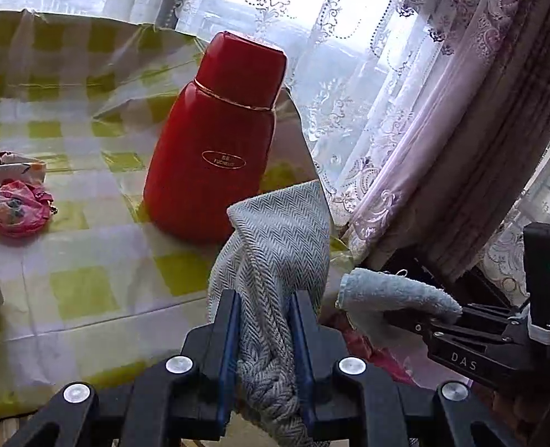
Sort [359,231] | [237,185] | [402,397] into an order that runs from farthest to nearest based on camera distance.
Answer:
1. [359,231]
2. [237,185]
3. [402,397]

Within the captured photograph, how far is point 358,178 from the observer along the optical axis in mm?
1409

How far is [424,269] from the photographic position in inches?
75.86

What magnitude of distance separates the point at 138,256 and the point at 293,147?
0.29 metres

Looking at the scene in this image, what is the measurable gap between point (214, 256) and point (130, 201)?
128 mm

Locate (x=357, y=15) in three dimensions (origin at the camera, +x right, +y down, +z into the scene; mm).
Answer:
(247, -603, 843)

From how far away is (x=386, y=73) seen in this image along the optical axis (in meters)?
1.04

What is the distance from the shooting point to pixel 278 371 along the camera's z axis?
9.8 cm

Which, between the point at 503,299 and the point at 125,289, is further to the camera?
the point at 503,299

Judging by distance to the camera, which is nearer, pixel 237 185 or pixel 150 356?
pixel 150 356

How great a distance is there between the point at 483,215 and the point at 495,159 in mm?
297

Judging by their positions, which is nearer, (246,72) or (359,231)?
(246,72)

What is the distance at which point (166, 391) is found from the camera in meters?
0.07

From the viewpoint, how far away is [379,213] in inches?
52.49

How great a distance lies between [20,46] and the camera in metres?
0.42

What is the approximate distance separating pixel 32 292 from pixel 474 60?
1315mm

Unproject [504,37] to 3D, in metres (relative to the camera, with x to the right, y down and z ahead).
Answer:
(0.815, -0.635, 0.865)

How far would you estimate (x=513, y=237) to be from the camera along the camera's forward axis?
66.67 inches

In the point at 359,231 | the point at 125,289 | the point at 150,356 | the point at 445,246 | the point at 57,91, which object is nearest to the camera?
the point at 150,356

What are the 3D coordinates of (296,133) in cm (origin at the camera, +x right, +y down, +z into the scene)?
(3.4, -13.8, 51.6)

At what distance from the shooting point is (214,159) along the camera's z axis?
0.33 metres

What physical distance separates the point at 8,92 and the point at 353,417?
2.168 ft

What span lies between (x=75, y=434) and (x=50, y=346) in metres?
0.22
